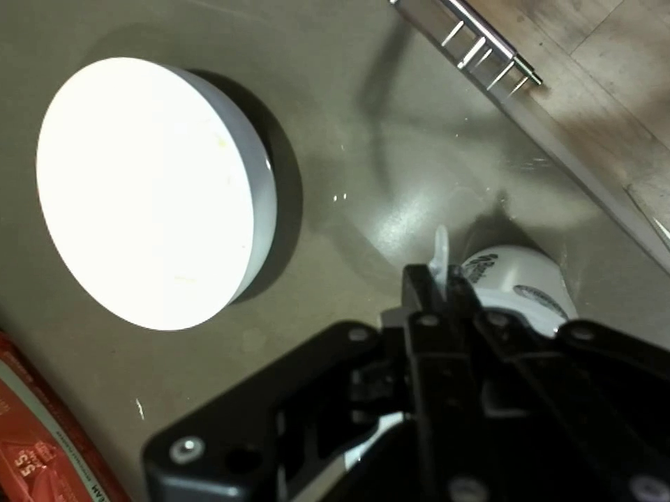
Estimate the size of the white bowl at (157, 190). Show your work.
True size ≈ 16.4 cm
Edges: (65, 82), (239, 293)
Size in pixels = √((239 − 65)² + (293 − 82)²) = 273 px
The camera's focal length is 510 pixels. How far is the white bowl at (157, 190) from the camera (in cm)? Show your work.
Depth = focal length × true size ÷ size in pixels = 510 × 16.4 ÷ 273 = 30.6 cm
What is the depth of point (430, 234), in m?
0.316
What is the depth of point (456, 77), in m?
0.287
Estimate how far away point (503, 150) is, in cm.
28.7
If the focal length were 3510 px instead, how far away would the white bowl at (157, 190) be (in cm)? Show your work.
Depth = focal length × true size ÷ size in pixels = 3510 × 16.4 ÷ 273 = 210.9 cm
